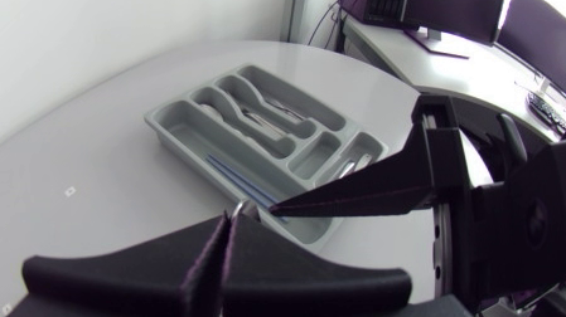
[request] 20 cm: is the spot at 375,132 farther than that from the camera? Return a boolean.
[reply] true
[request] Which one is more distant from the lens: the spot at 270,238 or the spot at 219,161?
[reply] the spot at 219,161
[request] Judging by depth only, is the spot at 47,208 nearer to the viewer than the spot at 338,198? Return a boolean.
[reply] false
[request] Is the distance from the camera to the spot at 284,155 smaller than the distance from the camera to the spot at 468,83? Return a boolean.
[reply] true
